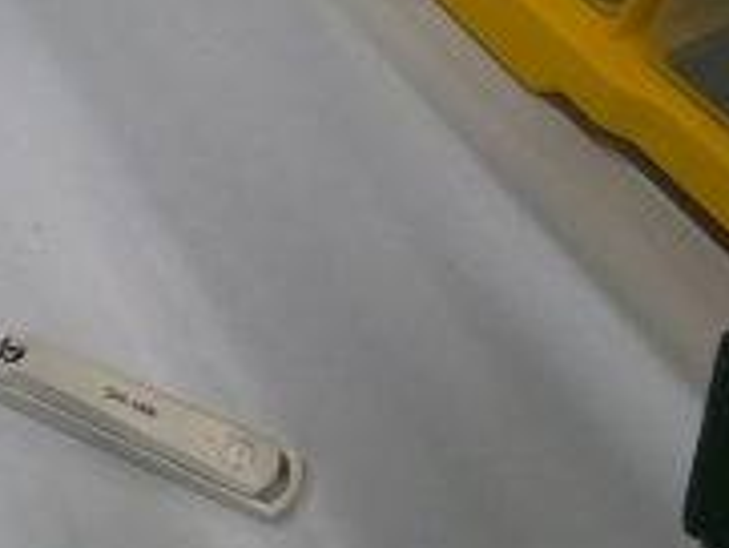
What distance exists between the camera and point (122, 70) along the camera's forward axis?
9.78 inches

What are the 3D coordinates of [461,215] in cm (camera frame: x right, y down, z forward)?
(2.3, -1.5, 23.7)

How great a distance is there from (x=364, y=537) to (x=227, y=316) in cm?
6.0

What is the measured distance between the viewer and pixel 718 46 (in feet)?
0.75

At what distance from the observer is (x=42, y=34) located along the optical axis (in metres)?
0.25

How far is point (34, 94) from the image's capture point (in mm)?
238

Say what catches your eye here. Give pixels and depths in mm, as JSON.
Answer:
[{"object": "organiser", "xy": [614, 66], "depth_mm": 244}]

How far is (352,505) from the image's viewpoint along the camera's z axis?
18.7 cm

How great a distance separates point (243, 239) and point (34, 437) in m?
0.07

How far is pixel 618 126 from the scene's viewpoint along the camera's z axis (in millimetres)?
250

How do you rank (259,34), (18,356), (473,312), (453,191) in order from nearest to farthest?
(18,356)
(473,312)
(453,191)
(259,34)

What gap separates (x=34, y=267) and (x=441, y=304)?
0.328 ft

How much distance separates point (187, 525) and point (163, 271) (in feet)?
0.21

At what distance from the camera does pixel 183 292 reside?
20.9 centimetres

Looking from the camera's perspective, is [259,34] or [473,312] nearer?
[473,312]

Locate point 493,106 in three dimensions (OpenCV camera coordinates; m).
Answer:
(0.035, -0.047, 0.262)

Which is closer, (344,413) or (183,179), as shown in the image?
(344,413)

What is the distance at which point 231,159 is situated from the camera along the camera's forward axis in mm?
236
